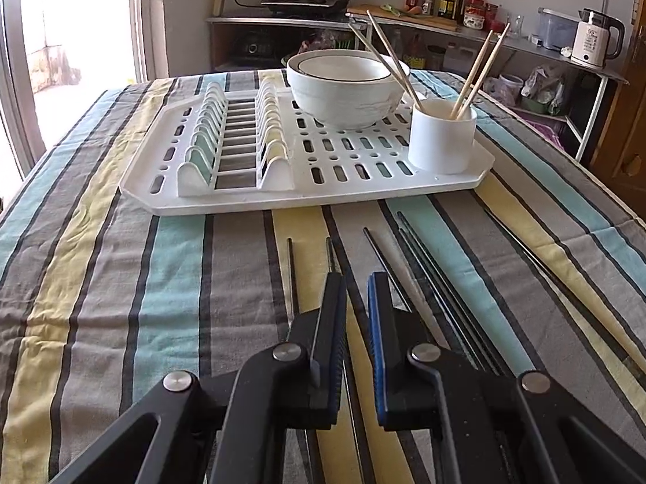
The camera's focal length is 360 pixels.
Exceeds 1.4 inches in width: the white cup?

yes

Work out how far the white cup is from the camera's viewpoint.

13.5 inches

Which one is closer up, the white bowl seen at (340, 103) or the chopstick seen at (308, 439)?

the chopstick

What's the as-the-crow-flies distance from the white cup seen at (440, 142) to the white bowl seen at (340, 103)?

4.8 inches

